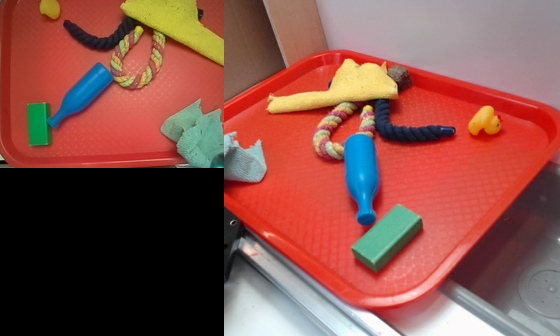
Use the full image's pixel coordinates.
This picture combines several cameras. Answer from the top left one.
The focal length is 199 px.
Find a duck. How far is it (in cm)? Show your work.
Pixel: (49, 7)
Opposite edges: (39, 7), (60, 7)
Size in the image = 60 - 39 = 21 px
Actual size: about 3.0 cm
Distance from the camera = focal length * actual size / size in the image = 199 * 3.0 / 21 = 28.4 cm
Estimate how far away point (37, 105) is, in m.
0.281
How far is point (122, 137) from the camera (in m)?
0.292
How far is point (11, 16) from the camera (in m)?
0.301
